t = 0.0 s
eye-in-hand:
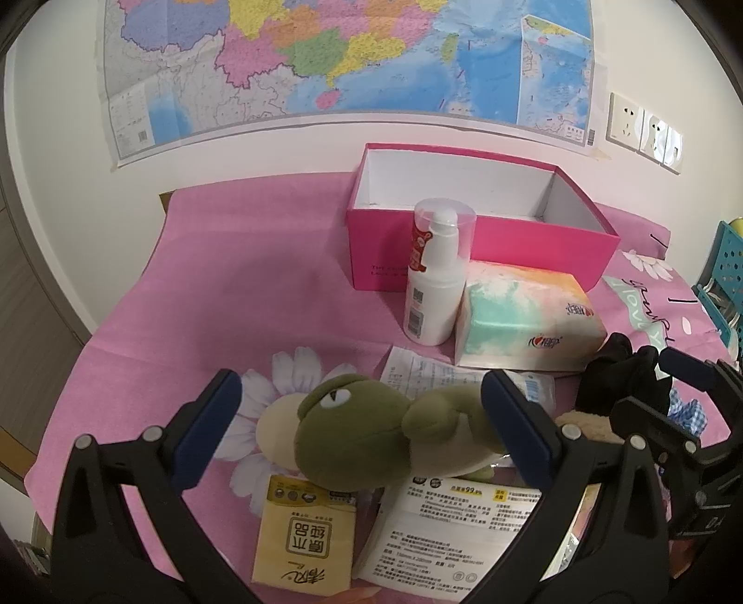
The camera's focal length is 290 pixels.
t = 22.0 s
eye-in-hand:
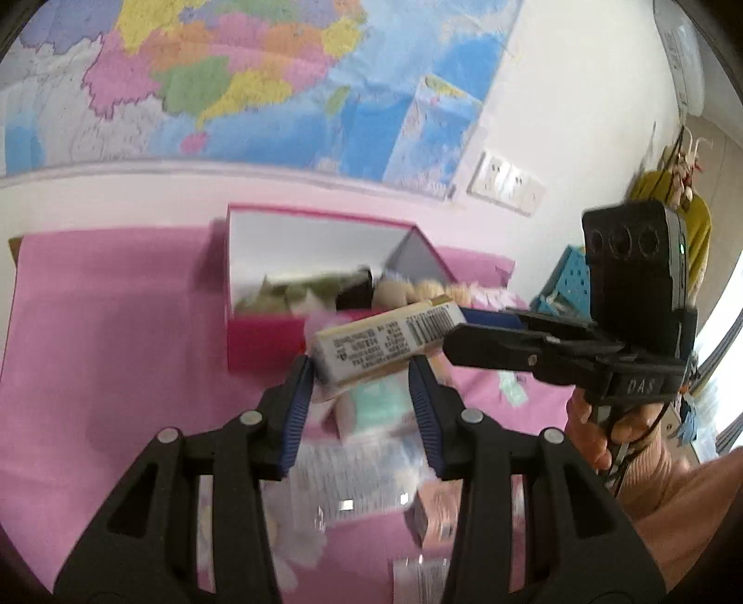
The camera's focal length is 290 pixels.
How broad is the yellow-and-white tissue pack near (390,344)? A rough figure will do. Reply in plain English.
Best guess: 1 inch.
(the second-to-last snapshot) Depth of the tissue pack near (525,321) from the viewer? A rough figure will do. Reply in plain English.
Looks like 7 inches.
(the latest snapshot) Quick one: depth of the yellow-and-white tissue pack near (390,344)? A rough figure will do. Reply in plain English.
Estimated at 5 inches.
